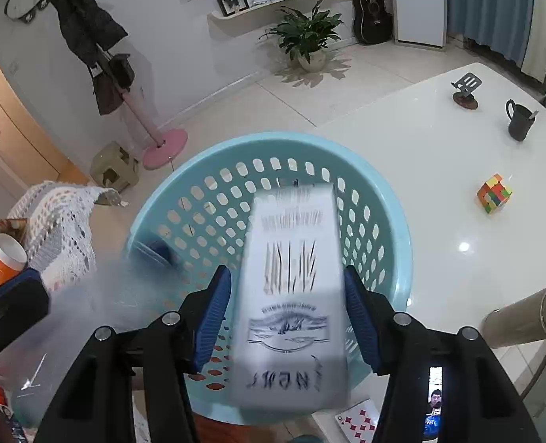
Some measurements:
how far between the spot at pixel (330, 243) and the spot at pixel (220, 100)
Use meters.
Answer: 1.8
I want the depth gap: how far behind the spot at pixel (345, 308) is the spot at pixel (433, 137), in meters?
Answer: 0.4
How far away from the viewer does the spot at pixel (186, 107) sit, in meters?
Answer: 1.5
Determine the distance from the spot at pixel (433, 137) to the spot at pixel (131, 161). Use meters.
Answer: 1.7
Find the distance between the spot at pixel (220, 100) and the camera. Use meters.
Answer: 1.6
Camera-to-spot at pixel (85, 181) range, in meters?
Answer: 1.8
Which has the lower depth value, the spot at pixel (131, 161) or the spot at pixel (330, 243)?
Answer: spot at pixel (330, 243)
